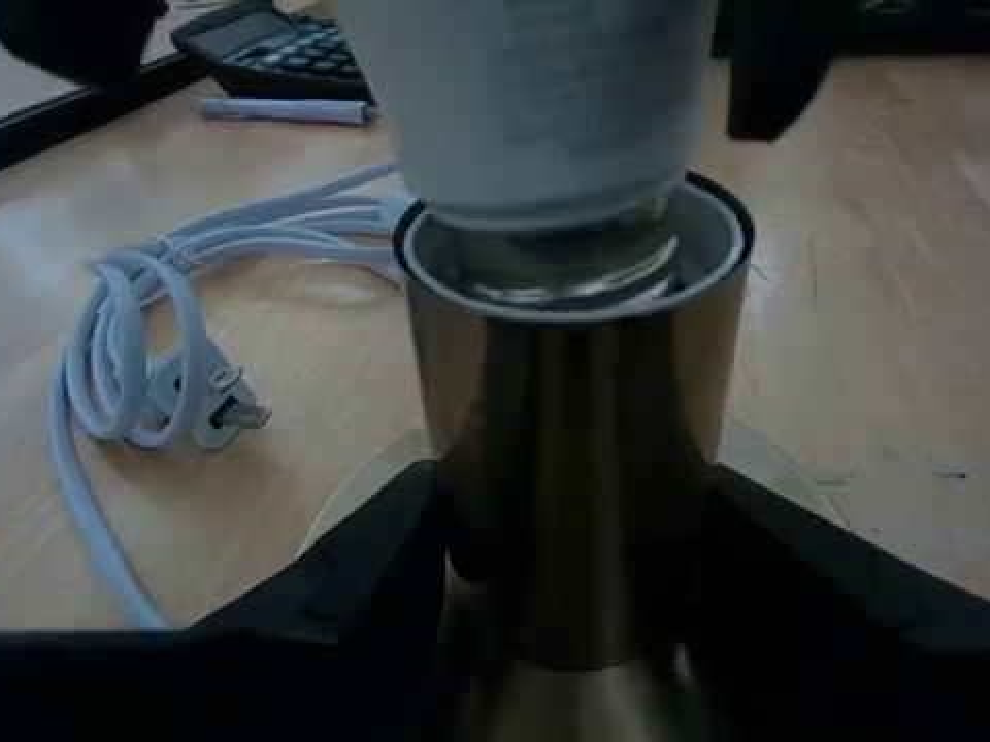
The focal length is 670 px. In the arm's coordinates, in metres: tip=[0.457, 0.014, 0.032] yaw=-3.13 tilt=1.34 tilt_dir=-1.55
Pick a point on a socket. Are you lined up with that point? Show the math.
Socket: pixel (578, 413)
Going straight down, the gripper lands at: (568, 608)
Offset right in the image ≈ -0.001 m
Offset up in the image ≈ -0.022 m (as if seen from straight overhead; perspective puts the point's pixel above the landing spot)
Image right, in the arm's axes = (cos(yaw), sin(yaw)) = (cos(-3.13), sin(-3.13)) = (-1.000, -0.012)
Image up, in the arm's axes = (-sin(yaw), cos(yaw)) = (0.012, -1.000)
Move = offset right · image right + offset up · image up = -0.001 · (-1.000, -0.012) + (-0.022) · (0.012, -1.000) = (0.001, 0.022) m
Target = tip + move = (0.457, 0.014) + (0.001, 0.022) = (0.458, 0.036) m
Distance to move = √(0.001² + 0.022²) = 0.022 m
Lined up (within 0.02 m)? 0.022 ≥ 0.02, so no
